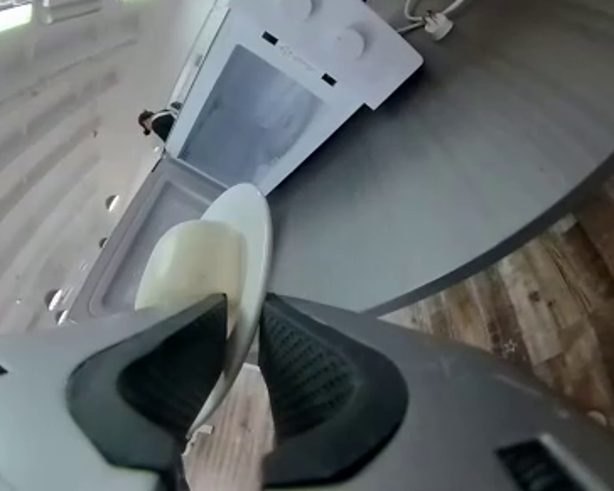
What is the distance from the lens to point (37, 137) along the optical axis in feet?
7.615

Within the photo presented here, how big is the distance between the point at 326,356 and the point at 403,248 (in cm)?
18.3

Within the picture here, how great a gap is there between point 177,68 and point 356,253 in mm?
5545

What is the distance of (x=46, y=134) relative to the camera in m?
2.458

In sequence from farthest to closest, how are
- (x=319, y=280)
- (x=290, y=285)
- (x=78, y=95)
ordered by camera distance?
(x=78, y=95) > (x=290, y=285) > (x=319, y=280)

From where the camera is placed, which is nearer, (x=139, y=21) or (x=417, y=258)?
(x=417, y=258)

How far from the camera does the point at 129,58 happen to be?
340.5 centimetres

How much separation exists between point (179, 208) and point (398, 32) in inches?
21.04

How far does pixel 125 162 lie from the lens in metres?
4.484

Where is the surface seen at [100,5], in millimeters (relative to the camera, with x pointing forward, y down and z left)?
(1348, -2534, 2188)

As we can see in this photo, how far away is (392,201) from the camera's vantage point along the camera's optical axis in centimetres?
27.4

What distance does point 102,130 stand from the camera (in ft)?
13.011

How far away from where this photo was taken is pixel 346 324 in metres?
0.090

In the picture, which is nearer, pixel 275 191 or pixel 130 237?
pixel 130 237

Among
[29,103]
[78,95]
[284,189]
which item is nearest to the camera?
[284,189]

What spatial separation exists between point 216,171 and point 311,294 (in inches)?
13.79

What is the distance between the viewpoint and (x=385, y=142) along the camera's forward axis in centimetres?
31.1

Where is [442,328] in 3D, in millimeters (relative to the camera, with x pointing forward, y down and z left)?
(897, 298, -470)

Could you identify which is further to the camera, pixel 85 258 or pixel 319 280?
pixel 85 258

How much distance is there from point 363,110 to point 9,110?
3.980 meters

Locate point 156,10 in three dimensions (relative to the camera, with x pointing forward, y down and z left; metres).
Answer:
(2.754, -4.172, 2.597)

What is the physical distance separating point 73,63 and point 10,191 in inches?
92.66

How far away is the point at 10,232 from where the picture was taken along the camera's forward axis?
105.18 inches
